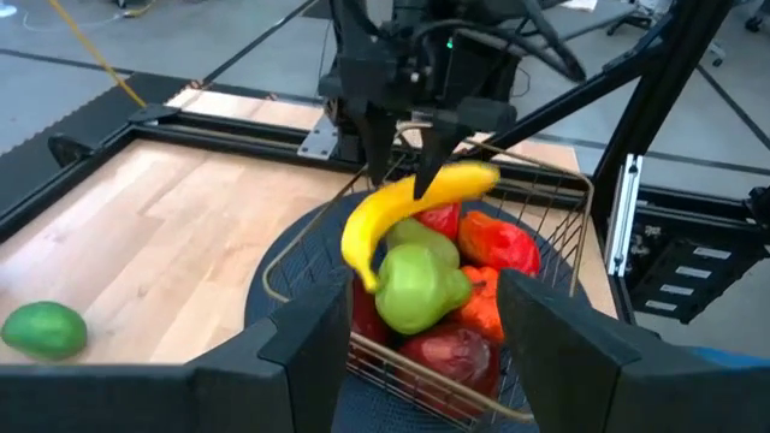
Prompt: Measure how far the pear at 414,283 is from the gripper's fingertips.
Response: roughly 8.1 in

